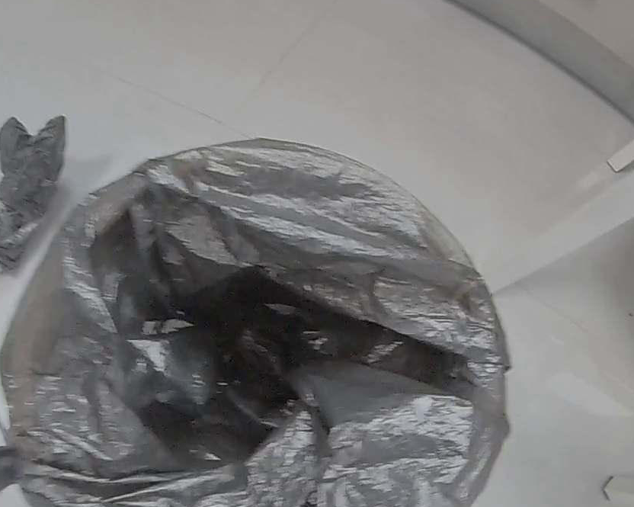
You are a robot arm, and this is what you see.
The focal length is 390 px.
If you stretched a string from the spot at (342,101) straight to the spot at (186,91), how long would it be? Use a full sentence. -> The 3D distance between the spot at (342,101) and the spot at (186,91) comes to 0.210 metres.
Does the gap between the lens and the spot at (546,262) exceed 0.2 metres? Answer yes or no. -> Yes
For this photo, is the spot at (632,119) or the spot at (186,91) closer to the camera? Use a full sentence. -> Of the spot at (632,119) and the spot at (186,91), the lower depth value goes to the spot at (186,91).
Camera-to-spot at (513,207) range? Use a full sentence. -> In this image, the depth of the spot at (513,207) is roughly 0.509 metres.
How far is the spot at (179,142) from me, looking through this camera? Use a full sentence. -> The camera sees the spot at (179,142) at a depth of 0.479 metres.
